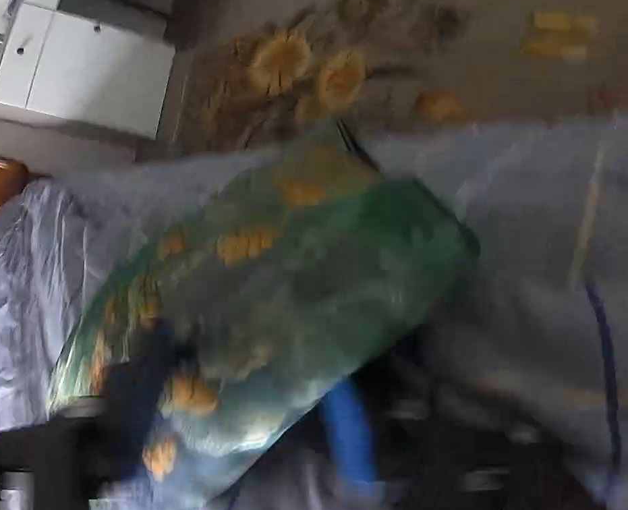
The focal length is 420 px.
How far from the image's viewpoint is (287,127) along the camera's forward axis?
3.350 ft

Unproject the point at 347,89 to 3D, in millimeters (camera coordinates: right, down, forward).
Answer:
(84, -370, 885)

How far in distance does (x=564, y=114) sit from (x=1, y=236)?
1.68 m

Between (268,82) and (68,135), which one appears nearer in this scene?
(268,82)

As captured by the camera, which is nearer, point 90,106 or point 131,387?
point 131,387

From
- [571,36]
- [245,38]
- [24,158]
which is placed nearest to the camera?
[571,36]

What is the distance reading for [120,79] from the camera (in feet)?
4.51

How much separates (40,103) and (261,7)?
871mm

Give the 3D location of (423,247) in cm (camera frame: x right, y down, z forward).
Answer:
(2.3, -0.1, 8.6)

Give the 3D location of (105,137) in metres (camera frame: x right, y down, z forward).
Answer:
(-0.917, -0.517, 1.623)

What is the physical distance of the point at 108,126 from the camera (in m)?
1.39

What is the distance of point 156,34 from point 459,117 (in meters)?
1.52

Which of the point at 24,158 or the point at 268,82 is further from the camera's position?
the point at 24,158

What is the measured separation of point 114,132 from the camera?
4.876 feet

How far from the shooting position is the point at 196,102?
142.0 cm

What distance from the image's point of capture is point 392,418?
8.1 centimetres

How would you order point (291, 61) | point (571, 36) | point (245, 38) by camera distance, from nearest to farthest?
point (571, 36) → point (291, 61) → point (245, 38)

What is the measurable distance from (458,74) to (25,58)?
1420mm

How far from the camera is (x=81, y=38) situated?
48.57 inches

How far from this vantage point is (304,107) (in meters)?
0.98

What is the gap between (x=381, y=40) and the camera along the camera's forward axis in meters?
0.82

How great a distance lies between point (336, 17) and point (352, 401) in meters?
1.05

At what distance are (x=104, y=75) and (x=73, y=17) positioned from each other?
27.6 cm
